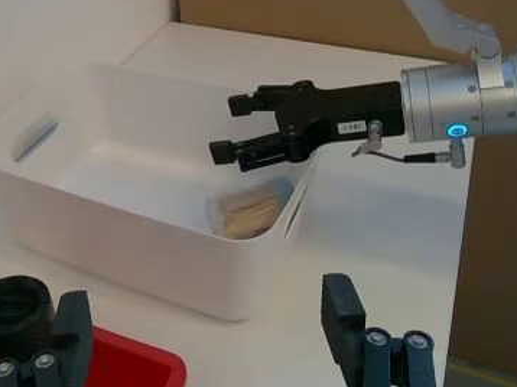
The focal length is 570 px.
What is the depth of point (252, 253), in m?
0.419
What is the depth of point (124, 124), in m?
0.670
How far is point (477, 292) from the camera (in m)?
1.005
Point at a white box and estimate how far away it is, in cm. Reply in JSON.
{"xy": [98, 169], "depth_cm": 66.4}
